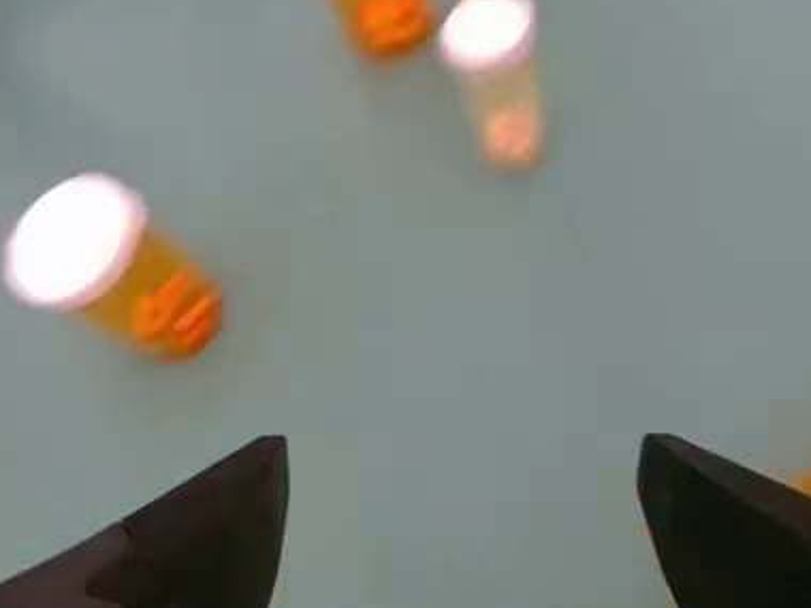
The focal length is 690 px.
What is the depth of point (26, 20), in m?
0.370
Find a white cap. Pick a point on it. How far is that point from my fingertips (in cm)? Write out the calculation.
Where the fingertips would meet: pixel (463, 459), depth ≈ 10.9 cm
White cap: pixel (77, 231), depth ≈ 22.2 cm
Forward = object depth - fingertip depth = 22.2 - 10.9 = 11.3 cm
Right of the fingertips ≈ -11.3 cm
Down from the fingertips ≈ -5.4 cm
Distance = √(forward² + right² + down²) = √(11.3² + (-11.3)² + (-5.4)²) = 16.9 cm
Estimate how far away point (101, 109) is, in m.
0.330
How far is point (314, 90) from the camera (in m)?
0.297
